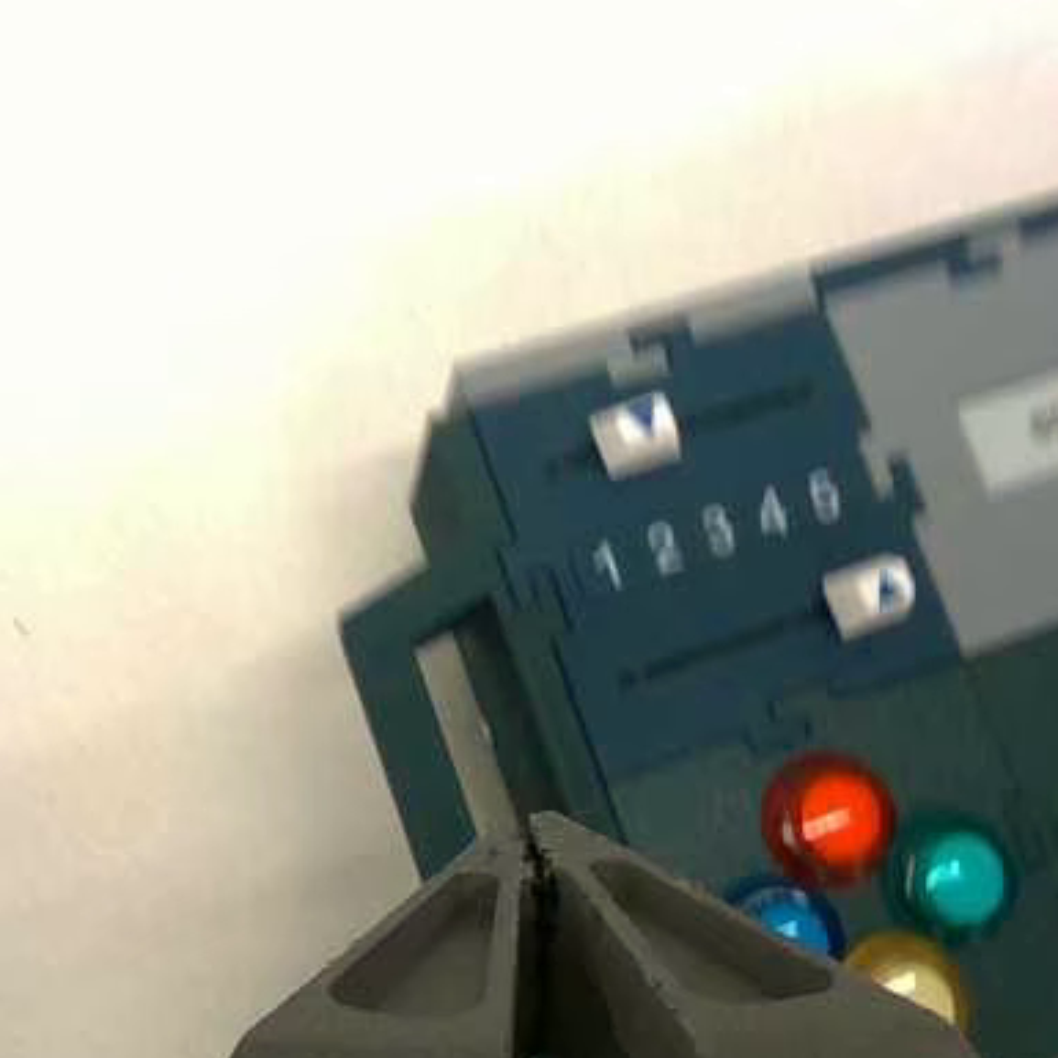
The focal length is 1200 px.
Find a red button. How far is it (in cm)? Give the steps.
Pixel: (828, 814)
Opposite edges: (762, 818), (891, 818)
Apparent size = 891 - 762 = 129 px
True size: about 3.0 cm
Depth = focal length * true size / apparent size = 1200 * 3.0 / 129 = 27.9 cm
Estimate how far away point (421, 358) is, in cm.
38.8
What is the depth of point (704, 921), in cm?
10.4
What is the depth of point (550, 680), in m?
0.286
